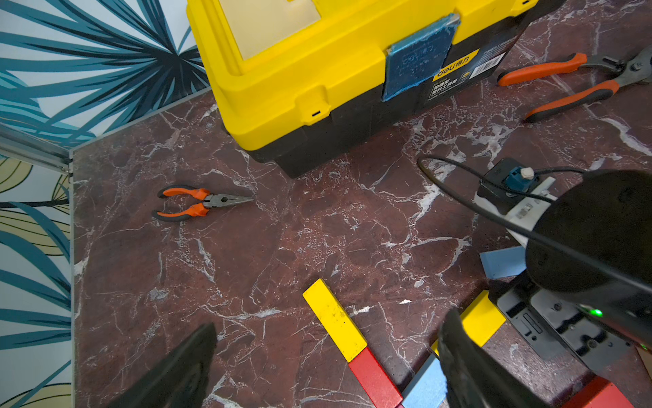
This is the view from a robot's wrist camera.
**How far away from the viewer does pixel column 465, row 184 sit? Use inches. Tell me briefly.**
The camera sees pixel column 465, row 184 at a depth of 12.0 in.

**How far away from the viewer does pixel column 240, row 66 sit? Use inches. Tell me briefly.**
The camera sees pixel column 240, row 66 at a depth of 7.0 in.

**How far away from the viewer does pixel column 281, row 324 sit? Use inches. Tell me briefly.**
The camera sees pixel column 281, row 324 at a depth of 11.7 in.

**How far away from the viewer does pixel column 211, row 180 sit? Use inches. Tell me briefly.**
The camera sees pixel column 211, row 180 at a depth of 14.3 in.

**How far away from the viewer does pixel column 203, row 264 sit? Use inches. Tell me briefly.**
The camera sees pixel column 203, row 264 at a depth of 13.1 in.

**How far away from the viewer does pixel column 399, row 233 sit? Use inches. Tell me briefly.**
The camera sees pixel column 399, row 233 at a depth of 11.9 in.

